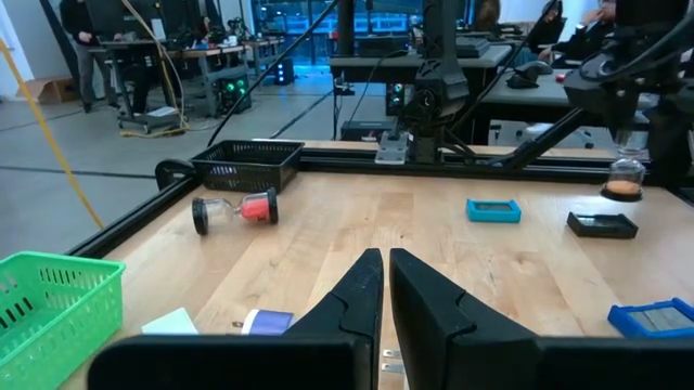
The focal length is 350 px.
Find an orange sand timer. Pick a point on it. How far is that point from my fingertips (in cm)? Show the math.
Where the fingertips would meet: at (382, 260), depth ≈ 11.0 cm
Orange sand timer: at (215, 211), depth ≈ 43.4 cm
Ahead = object depth - fingertip depth = 43.4 - 11.0 = 32.4 cm
Right of the fingertips ≈ -17.7 cm
Down from the fingertips ≈ -0.3 cm
Distance = √(ahead² + right² + down²) = √(32.4² + (-17.7)² + (-0.3)²) = 36.9 cm
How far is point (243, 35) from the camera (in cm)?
429.0
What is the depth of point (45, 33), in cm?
398.0
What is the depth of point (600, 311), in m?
0.304
